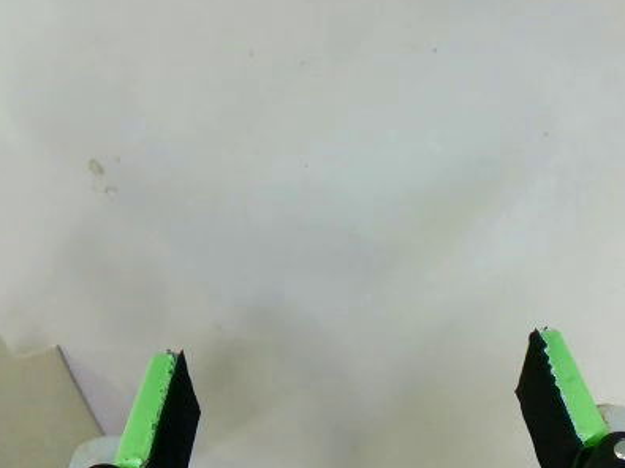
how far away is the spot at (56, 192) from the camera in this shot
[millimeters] 261
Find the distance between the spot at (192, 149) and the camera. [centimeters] 25.0
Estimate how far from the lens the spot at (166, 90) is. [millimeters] 253
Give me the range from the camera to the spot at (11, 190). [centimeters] 26.6
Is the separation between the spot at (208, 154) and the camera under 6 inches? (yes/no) No
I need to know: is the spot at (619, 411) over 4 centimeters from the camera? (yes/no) Yes
